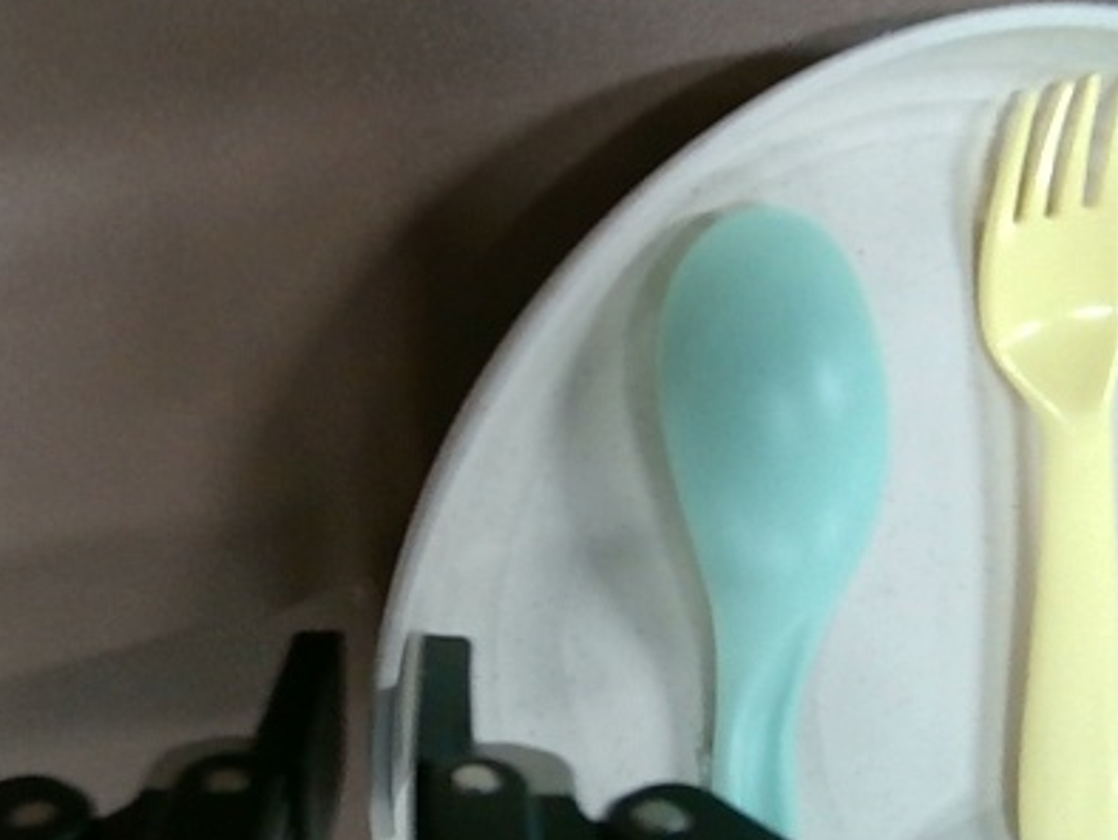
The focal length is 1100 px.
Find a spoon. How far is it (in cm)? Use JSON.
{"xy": [773, 438], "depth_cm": 16.1}
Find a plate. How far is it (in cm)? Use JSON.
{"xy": [554, 549], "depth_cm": 17.0}
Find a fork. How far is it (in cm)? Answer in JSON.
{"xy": [1065, 495], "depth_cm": 19.3}
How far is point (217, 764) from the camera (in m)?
0.12
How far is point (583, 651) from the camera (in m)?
0.18
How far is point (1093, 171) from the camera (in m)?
0.18
